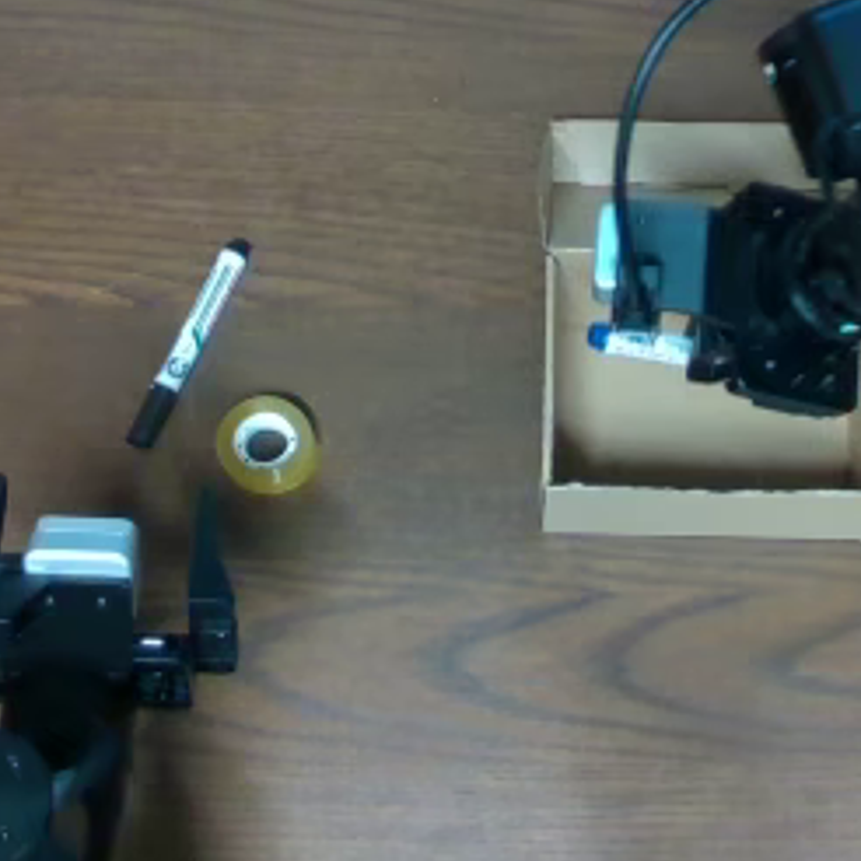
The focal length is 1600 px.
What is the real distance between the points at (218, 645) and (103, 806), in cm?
9.1
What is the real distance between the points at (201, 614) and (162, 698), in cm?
4.9
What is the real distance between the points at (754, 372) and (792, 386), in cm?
2.1
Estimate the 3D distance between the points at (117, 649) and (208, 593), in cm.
4.6
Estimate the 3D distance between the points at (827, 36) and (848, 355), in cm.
16.8
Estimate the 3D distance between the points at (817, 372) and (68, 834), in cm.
37.2
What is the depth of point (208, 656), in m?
0.744
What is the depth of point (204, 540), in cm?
74.0
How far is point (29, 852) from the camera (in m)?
0.587
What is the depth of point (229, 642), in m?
0.729
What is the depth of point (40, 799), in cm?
59.0
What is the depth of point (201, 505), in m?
0.757
